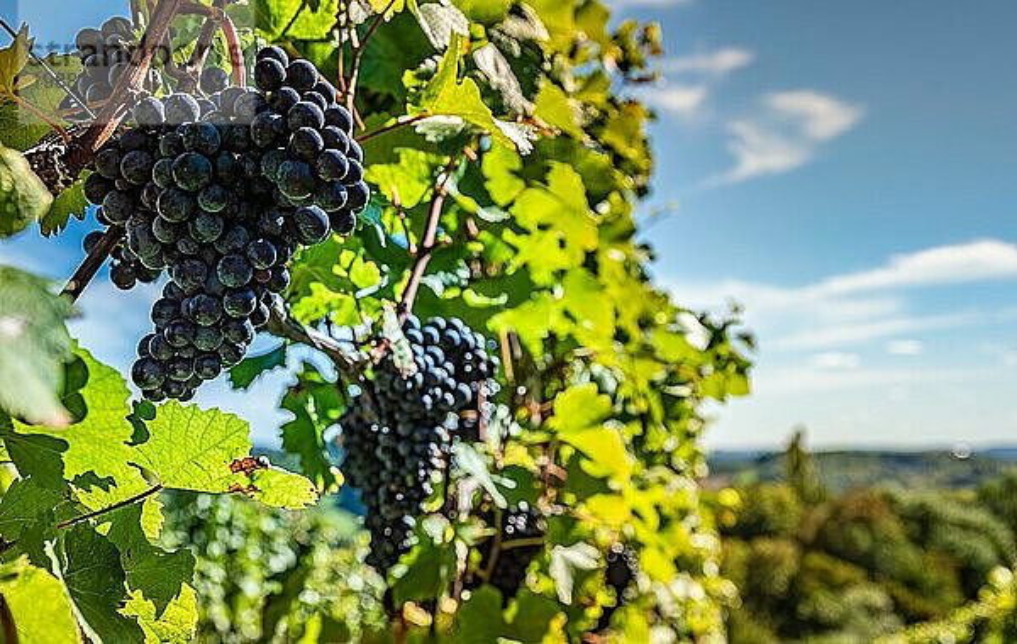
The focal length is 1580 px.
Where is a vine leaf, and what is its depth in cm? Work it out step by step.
Position in the image: (212, 456)
Endpoints: (146, 426), (316, 499)
Size in pixels = √((316 − 146)² + (499 − 426)²) = 185 px
True size ≈ 8.6 cm
Depth = focal length × true size ÷ size in pixels = 1580 × 8.6 ÷ 185 = 73.4 cm
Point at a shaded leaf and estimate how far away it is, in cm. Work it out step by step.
Position in the image: (65, 209)
Endpoints: (44, 234), (87, 173)
Size in pixels = √((87 − 44)² + (234 − 173)²) = 75 px
True size ≈ 3.8 cm
Depth = focal length × true size ÷ size in pixels = 1580 × 3.8 ÷ 75 = 80.1 cm
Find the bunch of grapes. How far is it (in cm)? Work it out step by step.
Position in the image: (204, 227)
Endpoints: (187, 397), (207, 99)
Size in pixels = √((207 − 187)² + (397 − 99)²) = 299 px
True size ≈ 13.9 cm
Depth = focal length × true size ÷ size in pixels = 1580 × 13.9 ÷ 299 = 73.5 cm
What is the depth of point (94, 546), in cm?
69.8
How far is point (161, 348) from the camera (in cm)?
75.1
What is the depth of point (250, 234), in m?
0.741
